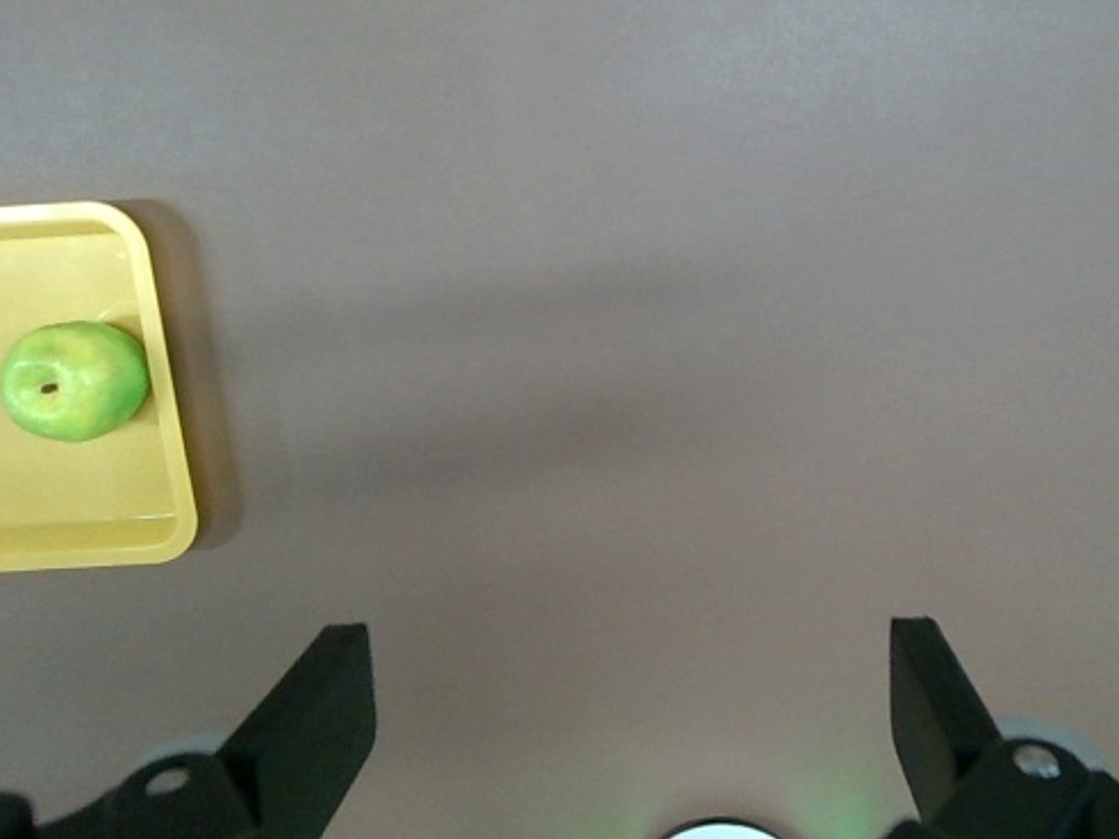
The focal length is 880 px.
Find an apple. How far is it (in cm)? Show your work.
Position in the image: (73, 380)
Endpoints: (66, 324), (81, 442)
Apparent span = sqrt((81 - 66)^2 + (442 - 324)^2) = 119 px
Real span ≈ 7.8 cm
Distance = focal length * real span / apparent span = 880 * 7.8 / 119 = 57.7 cm
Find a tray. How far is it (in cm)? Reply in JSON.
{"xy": [94, 537], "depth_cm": 64.1}
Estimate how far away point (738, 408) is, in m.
0.636
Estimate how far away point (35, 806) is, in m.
0.714
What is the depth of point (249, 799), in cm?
11.0
